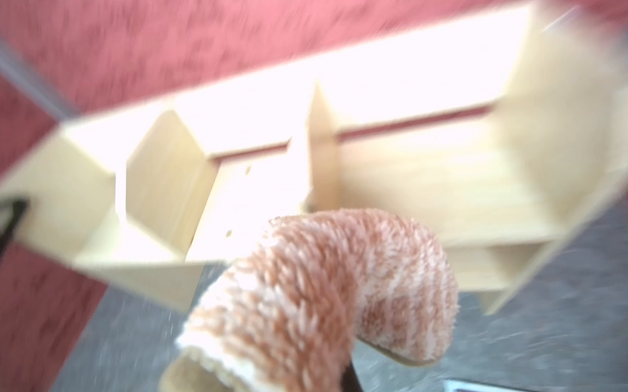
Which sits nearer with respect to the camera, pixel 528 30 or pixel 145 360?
pixel 528 30

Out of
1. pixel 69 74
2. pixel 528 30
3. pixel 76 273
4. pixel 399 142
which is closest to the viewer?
pixel 528 30

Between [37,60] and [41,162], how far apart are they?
1.373ft

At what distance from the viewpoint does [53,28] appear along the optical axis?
47.3 centimetres

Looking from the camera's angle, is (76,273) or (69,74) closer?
(69,74)

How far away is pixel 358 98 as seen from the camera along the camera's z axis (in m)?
0.264

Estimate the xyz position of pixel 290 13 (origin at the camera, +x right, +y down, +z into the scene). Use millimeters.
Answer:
(-42, -308, 423)

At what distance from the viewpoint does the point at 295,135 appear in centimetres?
18.4

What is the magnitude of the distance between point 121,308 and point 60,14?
597 millimetres

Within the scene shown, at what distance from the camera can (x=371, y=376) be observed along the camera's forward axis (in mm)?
381

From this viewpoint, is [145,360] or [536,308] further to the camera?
[145,360]

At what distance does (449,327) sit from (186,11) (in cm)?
57.7

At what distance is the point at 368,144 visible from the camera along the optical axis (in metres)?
0.313

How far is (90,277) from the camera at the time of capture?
64.8cm

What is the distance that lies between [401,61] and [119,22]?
551 mm

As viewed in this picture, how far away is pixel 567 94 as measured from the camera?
0.556 feet

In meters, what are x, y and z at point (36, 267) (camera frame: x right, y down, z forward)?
(-0.637, 0.153, 0.548)

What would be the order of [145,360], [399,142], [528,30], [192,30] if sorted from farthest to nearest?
[145,360], [192,30], [399,142], [528,30]

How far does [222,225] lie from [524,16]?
0.360 m

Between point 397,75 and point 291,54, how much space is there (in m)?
0.311

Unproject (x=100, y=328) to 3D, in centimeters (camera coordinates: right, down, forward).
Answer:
(-49.9, 28.8, 56.3)

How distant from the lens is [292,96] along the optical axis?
0.271 meters

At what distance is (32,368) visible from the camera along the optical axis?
0.533 meters
